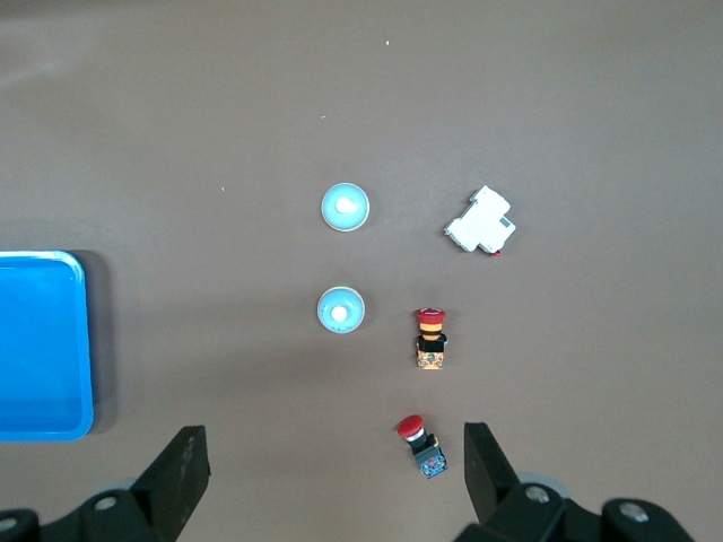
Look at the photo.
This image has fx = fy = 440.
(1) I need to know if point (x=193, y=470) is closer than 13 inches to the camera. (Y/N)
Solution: Y
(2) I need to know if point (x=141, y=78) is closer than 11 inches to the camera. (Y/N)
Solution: N
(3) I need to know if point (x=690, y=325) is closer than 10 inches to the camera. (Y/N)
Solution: N
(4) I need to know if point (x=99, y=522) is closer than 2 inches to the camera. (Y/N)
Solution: N
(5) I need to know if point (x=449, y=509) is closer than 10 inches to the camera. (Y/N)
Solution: N
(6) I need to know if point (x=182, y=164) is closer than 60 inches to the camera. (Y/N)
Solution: Y
